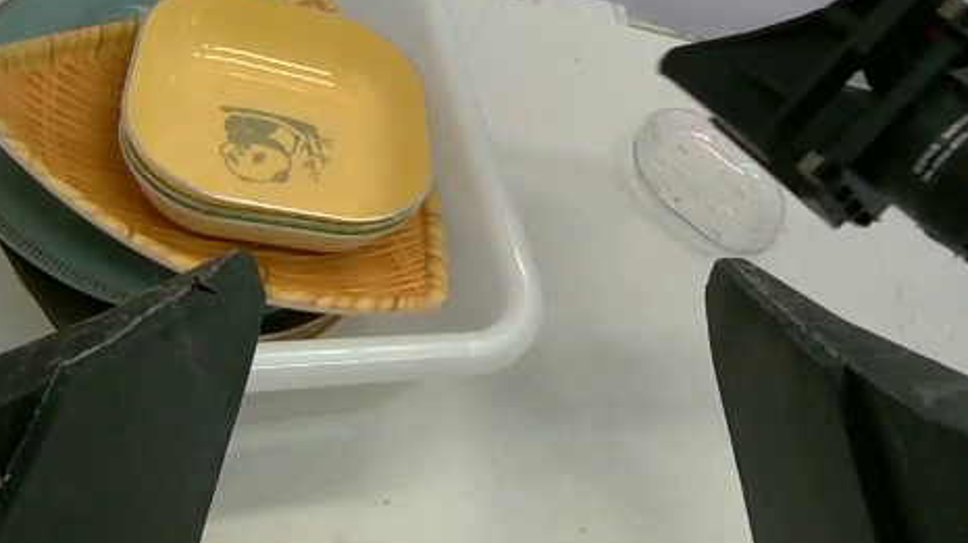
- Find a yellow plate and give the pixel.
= (x=275, y=111)
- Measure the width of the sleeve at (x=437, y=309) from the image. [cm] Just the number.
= no sleeve visible
